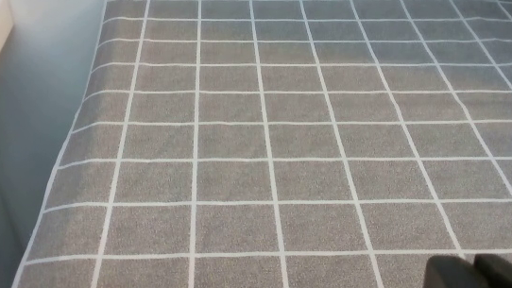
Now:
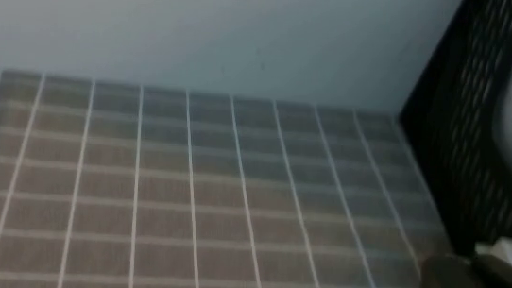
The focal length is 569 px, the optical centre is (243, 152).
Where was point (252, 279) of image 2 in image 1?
[408, 151]
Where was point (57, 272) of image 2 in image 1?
[190, 154]
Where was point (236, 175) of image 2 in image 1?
[369, 59]
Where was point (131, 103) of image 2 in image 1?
[241, 9]
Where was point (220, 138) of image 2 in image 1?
[343, 29]
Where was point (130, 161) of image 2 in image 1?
[249, 57]
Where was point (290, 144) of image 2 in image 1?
[424, 28]
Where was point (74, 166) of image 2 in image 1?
[192, 64]
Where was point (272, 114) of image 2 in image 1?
[397, 4]
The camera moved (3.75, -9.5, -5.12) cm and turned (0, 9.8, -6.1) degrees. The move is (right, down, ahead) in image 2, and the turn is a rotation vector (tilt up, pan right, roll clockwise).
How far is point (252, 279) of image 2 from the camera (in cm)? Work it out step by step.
Match in image 1: (408, 151)
Lens distortion: small
Corrected for the turn = (408, 151) rotated by (0, -9.8, 6.1) degrees = (306, 163)
Parallax in y = 163 - 279 = -116 px
Pixels from centre = 163 - 152 = 11 px
Depth = (focal length * move down - pixels from centre * move ahead) / parallax = (569 * (-9.5) - 11 * (-5.12)) / (-116) = (-5405.5 - (-56.32)) / (-116) = -5349.18 / (-116) = 46.1 cm
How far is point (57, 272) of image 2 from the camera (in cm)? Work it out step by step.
Match in image 1: (190, 154)
Lens distortion: small
Corrected for the turn = (190, 154) rotated by (0, -9.8, 6.1) degrees = (90, 143)
Parallax in y = 143 - 272 = -129 px
Pixels from centre = 143 - 152 = -9 px
Depth = (focal length * move down - pixels from centre * move ahead) / parallax = (569 * (-9.5) - (-9) * (-5.12)) / (-129) = (-5405.5 - 46.08) / (-129) = -5451.58 / (-129) = 42.3 cm
